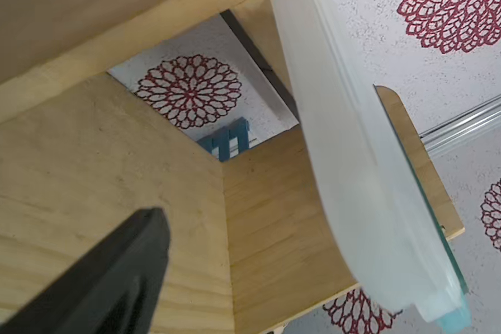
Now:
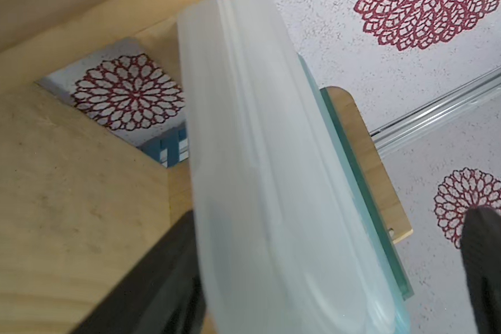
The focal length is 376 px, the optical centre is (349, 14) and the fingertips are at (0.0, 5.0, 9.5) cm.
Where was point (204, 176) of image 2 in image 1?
[310, 120]
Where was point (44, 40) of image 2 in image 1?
[164, 9]
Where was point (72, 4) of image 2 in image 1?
out of view
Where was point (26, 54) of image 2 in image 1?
[150, 21]
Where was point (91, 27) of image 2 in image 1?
out of view
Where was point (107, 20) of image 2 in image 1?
out of view
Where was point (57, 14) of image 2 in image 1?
out of view
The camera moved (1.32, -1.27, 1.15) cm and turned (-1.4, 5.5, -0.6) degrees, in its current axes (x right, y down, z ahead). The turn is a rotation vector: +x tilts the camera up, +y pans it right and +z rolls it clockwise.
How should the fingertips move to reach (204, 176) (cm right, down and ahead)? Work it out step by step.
Same point in image 1: (310, 120)
Lens distortion: small
Corrected for the turn = (310, 120) rotated by (1.4, -5.5, 0.6) degrees = (272, 111)
Disparity in x = 272 - 204 = 68 px
Pixels from centre = 272 - 349 = -77 px
Depth = (focal length × move right - pixels from centre × move ahead) / disparity = (376 × 1.32 - (-77) × 1.15) / 68 = (496.32 - (-88.55)) / 68 = 584.87 / 68 = 8.6 cm
Right of the camera ≈ -3.3 cm
Down from the camera ≈ 3.5 cm
Offset = (right, down, depth) - fingertips = (-3.3, 3.5, 8.6) - (0.0, 5.0, 9.5) = (-3.3, -1.5, -0.9) cm
Would closing now pinch that exact spot? no
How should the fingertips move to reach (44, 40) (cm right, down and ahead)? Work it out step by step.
Same point in image 1: (164, 9)
Lens distortion: small
Corrected for the turn = (164, 9) rotated by (1.4, -5.5, 0.6) degrees = (117, -3)
Disparity in x = 117 - 44 = 73 px
Pixels from centre = 117 - 349 = -232 px
Depth = (focal length × move right - pixels from centre × move ahead) / disparity = (376 × 1.32 - (-232) × 1.15) / 73 = (496.32 - (-266.8)) / 73 = 763.12 / 73 = 10.5 cm
Right of the camera = (x - centre x) × depth / focal length = (44 - 349) × 10.5 / 376 = -8.5 cm
Down from the camera = (y - centre y) × depth / focal length = (40 - 14) × 10.5 / 376 = 0.7 cm
Offset = (right, down, depth) - fingertips = (-8.5, 0.7, 10.5) - (0.0, 5.0, 9.5) = (-8.5, -4.3, 1.0) cm
Would closing now pinch that exact spot? no
